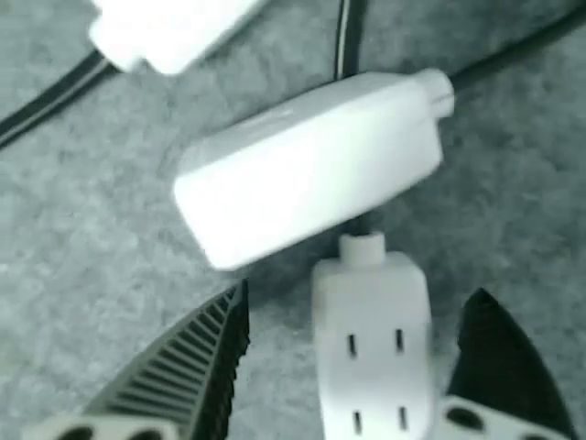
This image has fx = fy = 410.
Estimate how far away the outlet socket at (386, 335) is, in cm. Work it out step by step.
Real size ≈ 3.2 cm
Edges: (314, 341), (430, 333)
Size in pixels = √((430 - 314)² + (341 - 333)²) = 116 px
Depth = focal length · real size / size in pixels = 410 · 3.2 / 116 = 11.3 cm
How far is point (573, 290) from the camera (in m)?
0.134
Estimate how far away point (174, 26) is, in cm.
9.3
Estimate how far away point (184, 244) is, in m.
0.138
